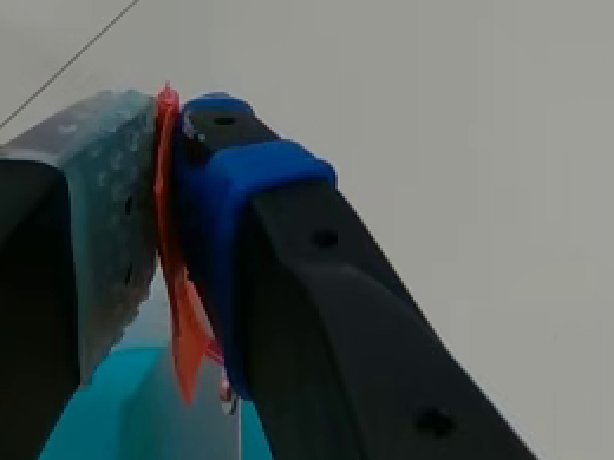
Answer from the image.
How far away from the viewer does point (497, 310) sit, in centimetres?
about 31.2 cm
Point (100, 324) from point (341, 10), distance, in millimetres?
about 247 mm
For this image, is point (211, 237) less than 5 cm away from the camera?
no
